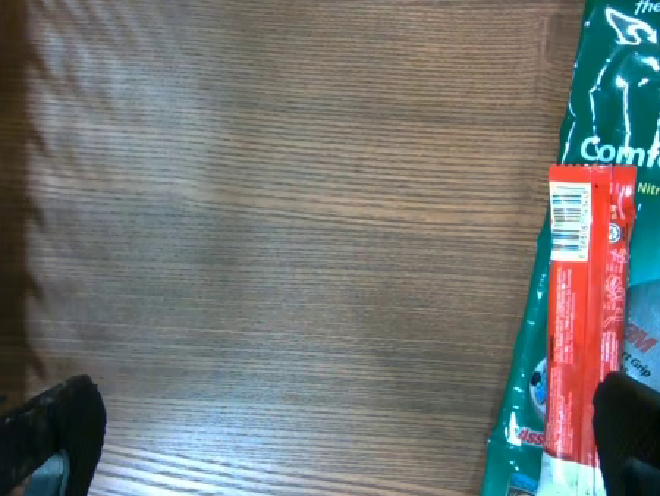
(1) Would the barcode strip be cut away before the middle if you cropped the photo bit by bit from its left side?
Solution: no
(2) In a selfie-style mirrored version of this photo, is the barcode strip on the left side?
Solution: yes
